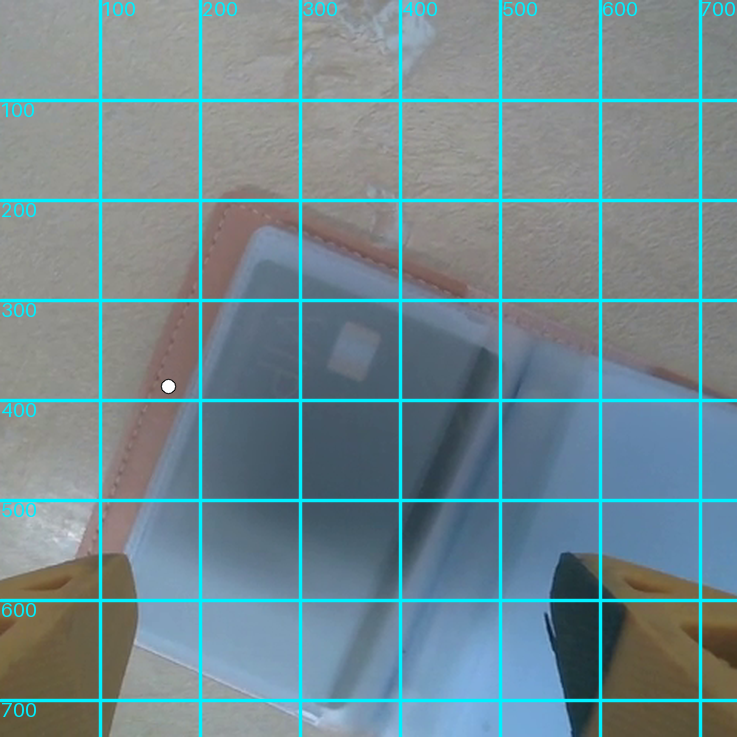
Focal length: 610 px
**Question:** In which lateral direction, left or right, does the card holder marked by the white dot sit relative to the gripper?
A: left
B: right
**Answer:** A

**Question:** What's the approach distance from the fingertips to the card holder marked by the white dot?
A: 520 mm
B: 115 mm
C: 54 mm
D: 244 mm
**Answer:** C

